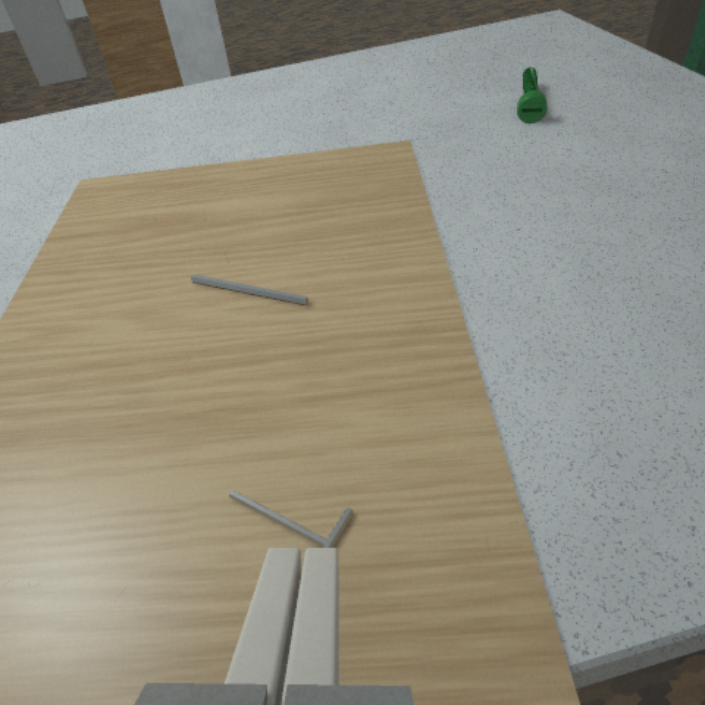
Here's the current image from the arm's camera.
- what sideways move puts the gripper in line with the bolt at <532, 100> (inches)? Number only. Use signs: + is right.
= 6.3
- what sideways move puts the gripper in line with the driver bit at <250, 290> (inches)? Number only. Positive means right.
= -1.7
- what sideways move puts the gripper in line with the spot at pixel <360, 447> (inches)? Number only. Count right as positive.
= 0.7
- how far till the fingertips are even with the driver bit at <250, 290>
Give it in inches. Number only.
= 7.5
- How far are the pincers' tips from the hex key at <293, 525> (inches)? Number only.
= 3.1
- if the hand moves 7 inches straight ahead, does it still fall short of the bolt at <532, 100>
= Yep.
